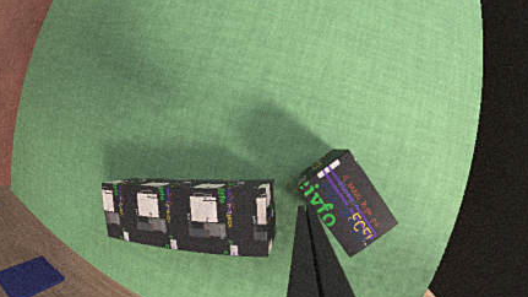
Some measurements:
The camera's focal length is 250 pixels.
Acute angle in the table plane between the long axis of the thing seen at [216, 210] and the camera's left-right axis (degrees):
2
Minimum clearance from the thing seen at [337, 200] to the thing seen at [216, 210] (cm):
2.6
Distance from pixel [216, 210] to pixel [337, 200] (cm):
9.3
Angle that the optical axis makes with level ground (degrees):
81
